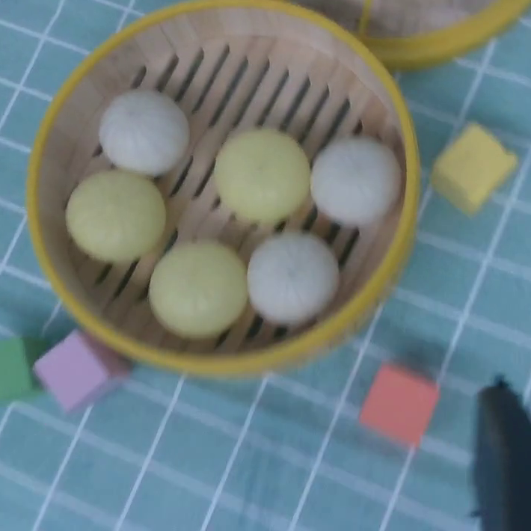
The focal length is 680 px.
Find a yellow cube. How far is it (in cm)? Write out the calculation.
Position in the image: (474, 165)
Edge pixels: (446, 198), (496, 140)
Span in the image = sqrt((496 - 446)**2 + (198 - 140)**2) = 77 px
Real span ~ 4.4 cm
Distance from the camera = focal length * real span / span in the image = 680 * 4.4 / 77 = 38.9 cm
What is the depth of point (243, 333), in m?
0.397
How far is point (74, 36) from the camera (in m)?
0.500
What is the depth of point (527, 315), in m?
0.403
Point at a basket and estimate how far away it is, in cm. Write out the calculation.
Position in the image: (255, 62)
Edge pixels: (27, 186), (419, 186)
Span in the image = 419 - 27 = 392 px
Real span ~ 22.8 cm
Distance from the camera = focal length * real span / span in the image = 680 * 22.8 / 392 = 39.6 cm
